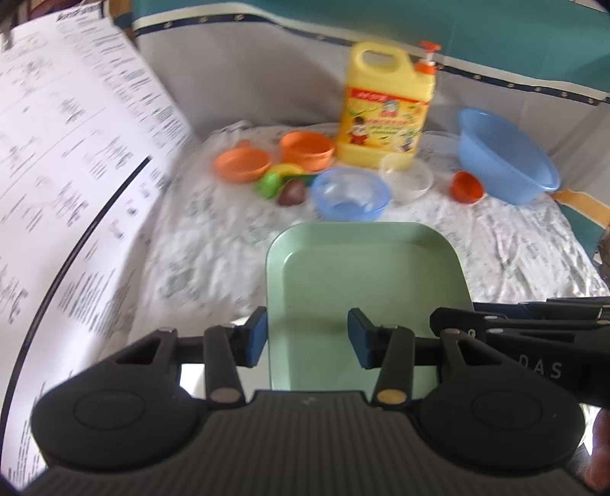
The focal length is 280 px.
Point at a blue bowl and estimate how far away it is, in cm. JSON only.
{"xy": [351, 195], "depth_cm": 43.2}
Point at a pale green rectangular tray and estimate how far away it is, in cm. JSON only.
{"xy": [362, 275], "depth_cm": 18.3}
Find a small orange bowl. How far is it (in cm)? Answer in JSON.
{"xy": [467, 187], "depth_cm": 46.3}
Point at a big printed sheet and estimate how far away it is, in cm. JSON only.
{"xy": [76, 172], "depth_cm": 29.5}
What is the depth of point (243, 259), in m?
0.339
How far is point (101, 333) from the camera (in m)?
0.267
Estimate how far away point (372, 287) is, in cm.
17.9
